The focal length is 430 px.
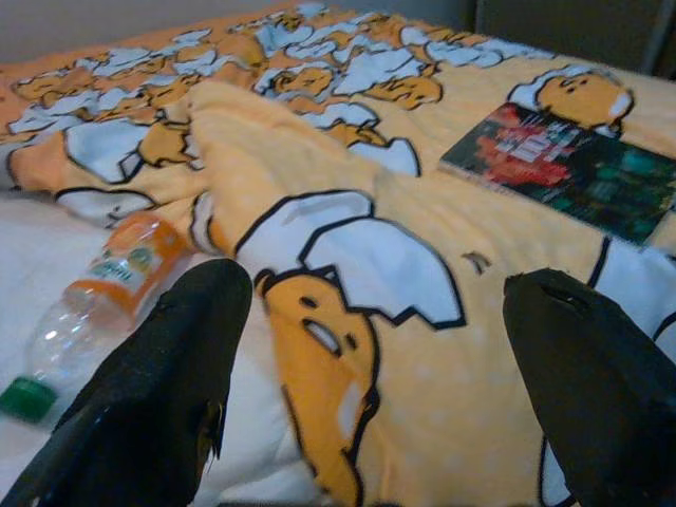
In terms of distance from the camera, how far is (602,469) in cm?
6.9

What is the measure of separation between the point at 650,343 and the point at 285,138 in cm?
40.0

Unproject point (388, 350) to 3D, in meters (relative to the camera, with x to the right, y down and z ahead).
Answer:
(0.029, 0.060, 0.277)

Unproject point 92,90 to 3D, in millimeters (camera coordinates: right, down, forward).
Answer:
(-489, -324, 854)

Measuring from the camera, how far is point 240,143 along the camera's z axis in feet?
1.289

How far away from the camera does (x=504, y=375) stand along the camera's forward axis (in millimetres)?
283

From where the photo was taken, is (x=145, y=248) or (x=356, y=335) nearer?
(x=356, y=335)

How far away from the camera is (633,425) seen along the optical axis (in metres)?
0.062

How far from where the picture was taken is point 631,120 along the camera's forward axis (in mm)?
473

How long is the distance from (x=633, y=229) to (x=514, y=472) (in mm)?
222

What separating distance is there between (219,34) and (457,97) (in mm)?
805

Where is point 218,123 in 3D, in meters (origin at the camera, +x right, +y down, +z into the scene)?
(-0.124, -0.133, 0.438)

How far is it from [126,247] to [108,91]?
24.68 inches

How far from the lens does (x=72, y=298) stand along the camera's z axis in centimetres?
32.1

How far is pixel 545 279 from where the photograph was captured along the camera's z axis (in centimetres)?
8.9

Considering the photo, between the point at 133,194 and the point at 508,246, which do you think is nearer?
the point at 508,246

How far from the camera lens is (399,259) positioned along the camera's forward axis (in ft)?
1.025

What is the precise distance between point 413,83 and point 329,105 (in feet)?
0.424

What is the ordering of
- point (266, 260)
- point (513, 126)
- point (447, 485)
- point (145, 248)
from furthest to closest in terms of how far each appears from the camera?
point (513, 126) > point (145, 248) > point (266, 260) > point (447, 485)

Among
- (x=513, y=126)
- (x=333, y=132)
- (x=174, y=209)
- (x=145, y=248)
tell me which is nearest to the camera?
(x=145, y=248)

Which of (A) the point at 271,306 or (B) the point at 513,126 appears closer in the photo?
(A) the point at 271,306

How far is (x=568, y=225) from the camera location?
0.362 m

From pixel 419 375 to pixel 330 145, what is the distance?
0.830ft
